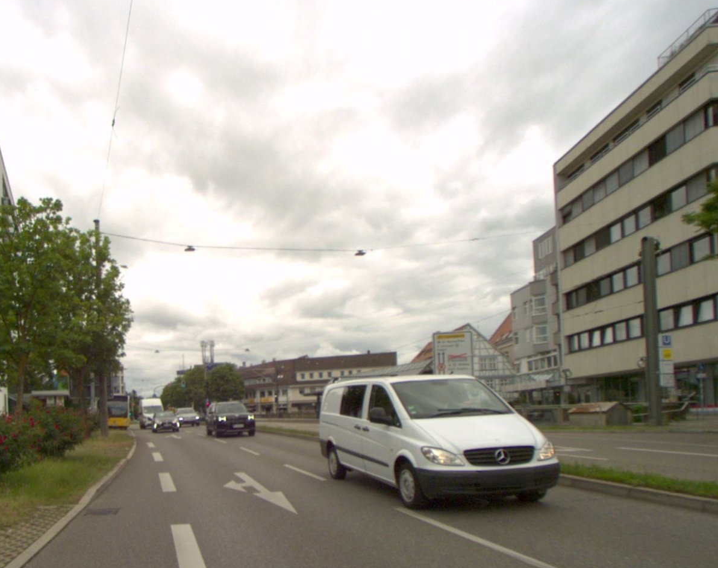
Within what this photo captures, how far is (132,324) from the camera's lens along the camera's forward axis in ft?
78.1

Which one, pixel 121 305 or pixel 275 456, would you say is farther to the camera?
pixel 121 305

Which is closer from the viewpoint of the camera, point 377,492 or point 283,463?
point 377,492

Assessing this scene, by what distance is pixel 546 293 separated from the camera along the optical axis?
6294cm

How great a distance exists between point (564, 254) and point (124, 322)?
4501 centimetres

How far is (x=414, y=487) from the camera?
7.70 m

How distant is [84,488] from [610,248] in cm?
4845

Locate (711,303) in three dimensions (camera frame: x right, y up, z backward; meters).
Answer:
(20.47, -1.97, -41.87)

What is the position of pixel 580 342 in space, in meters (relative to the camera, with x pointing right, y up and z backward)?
(18.29, -5.80, -55.82)

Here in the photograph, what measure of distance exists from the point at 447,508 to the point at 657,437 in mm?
17501

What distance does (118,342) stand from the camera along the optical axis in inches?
902

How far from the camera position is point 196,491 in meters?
9.74

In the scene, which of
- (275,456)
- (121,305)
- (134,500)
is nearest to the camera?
(134,500)

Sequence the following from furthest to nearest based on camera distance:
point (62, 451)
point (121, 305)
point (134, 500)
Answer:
point (121, 305), point (62, 451), point (134, 500)

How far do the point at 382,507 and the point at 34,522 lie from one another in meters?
5.23

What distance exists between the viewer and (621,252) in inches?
1958

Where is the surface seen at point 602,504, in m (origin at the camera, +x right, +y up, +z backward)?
(3.31, -3.16, -8.56)

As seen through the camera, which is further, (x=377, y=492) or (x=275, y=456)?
(x=275, y=456)

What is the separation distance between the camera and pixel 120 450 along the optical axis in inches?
724

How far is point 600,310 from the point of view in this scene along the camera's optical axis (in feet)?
170

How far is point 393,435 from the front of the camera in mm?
8301

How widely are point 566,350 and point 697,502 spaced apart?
166 ft

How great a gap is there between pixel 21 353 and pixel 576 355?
50.9m
